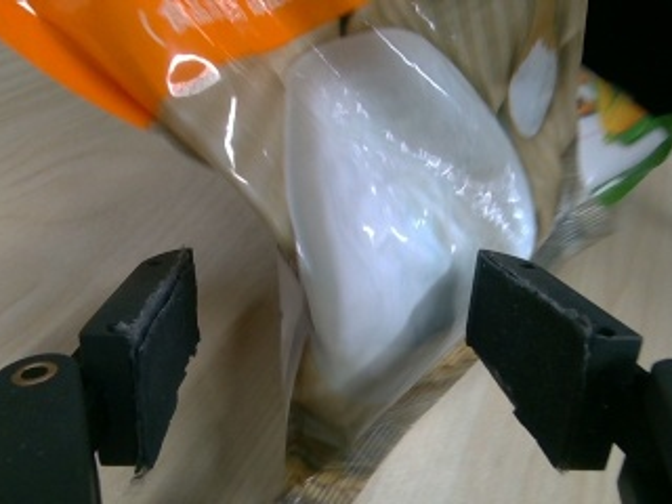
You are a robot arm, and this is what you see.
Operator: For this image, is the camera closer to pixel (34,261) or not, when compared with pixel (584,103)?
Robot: Yes
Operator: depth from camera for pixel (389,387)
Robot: It's about 0.088 meters away.
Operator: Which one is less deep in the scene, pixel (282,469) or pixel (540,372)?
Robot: Pixel (540,372) is nearer the lens.
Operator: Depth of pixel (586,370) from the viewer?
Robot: Looks like 0.067 meters.
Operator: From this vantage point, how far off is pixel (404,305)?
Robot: Looks like 0.086 meters.
